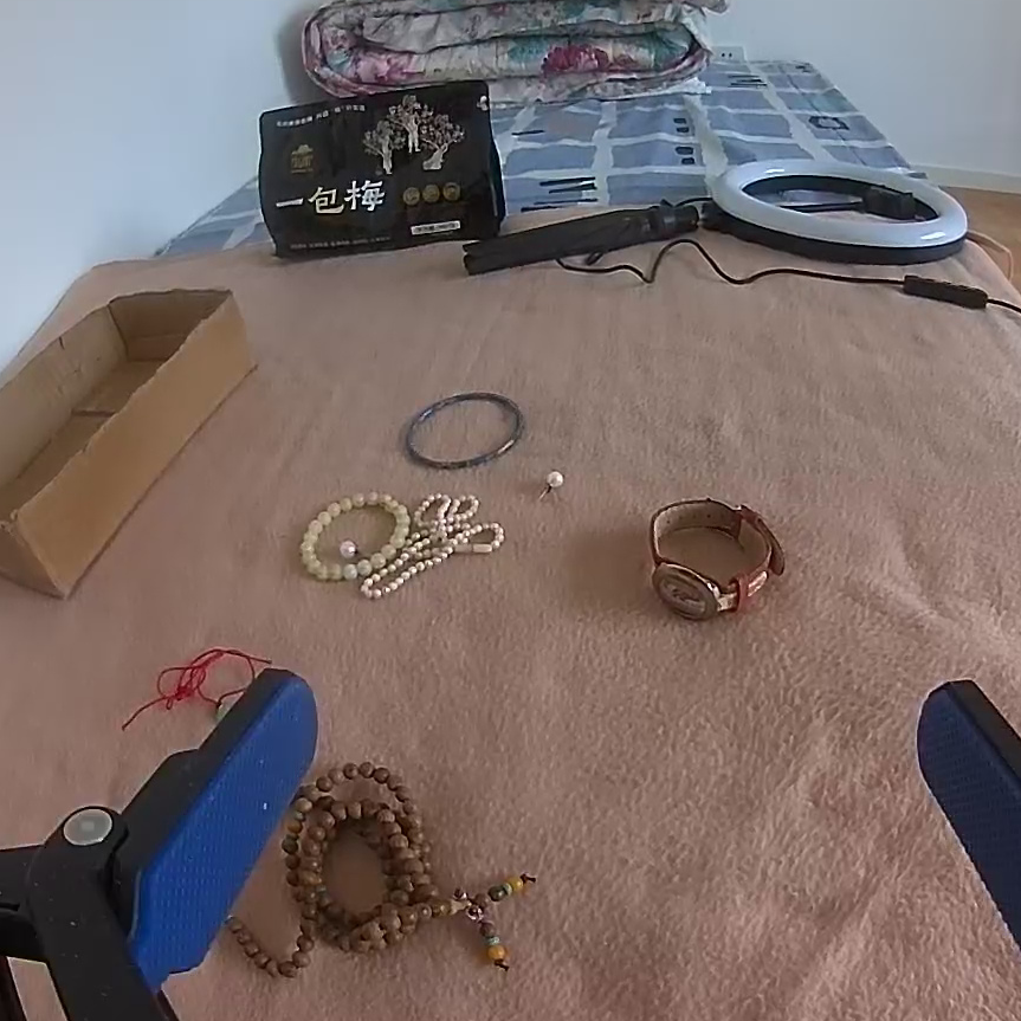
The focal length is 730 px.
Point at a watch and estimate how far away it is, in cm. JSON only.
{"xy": [693, 594], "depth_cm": 31.1}
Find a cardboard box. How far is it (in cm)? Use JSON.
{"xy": [62, 477], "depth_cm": 32.1}
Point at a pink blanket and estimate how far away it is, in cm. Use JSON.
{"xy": [766, 968], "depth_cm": 19.7}
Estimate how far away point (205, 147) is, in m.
0.910
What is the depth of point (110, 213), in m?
0.726
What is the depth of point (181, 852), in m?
0.064
